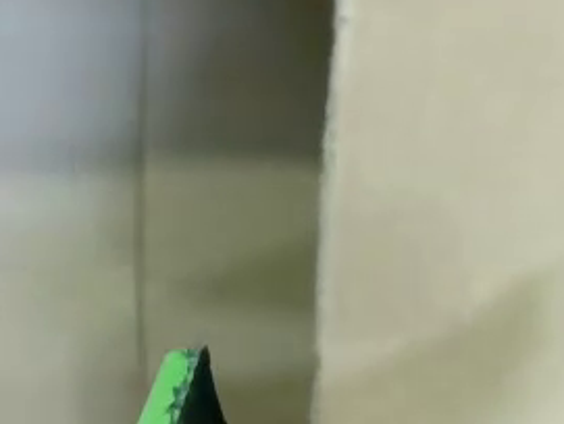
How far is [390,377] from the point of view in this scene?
0.457 ft

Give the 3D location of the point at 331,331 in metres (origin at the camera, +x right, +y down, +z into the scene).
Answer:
(0.008, 0.021, 0.129)

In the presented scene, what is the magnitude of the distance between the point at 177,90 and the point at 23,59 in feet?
0.17

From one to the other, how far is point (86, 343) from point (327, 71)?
0.418 feet

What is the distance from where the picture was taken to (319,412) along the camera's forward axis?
0.13 meters

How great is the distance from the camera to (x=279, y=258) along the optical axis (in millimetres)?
272

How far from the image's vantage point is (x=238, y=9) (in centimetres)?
25.4

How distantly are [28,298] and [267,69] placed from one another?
0.11 m

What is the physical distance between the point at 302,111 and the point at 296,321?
7.6 cm

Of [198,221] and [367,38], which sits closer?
[367,38]

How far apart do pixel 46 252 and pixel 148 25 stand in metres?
0.08

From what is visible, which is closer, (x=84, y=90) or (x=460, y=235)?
(x=460, y=235)

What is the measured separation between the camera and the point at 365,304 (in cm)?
13.3

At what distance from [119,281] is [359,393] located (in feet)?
0.46

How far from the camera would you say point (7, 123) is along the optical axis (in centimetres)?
23.6

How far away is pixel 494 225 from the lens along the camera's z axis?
0.15 meters

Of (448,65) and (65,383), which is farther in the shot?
(65,383)

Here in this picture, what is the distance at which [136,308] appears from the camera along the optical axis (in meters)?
0.26

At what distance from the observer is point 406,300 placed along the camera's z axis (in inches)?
5.46

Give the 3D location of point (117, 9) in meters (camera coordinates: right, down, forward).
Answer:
(-0.055, -0.066, 0.242)

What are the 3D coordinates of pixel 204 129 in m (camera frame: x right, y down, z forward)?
(-0.027, -0.028, 0.257)
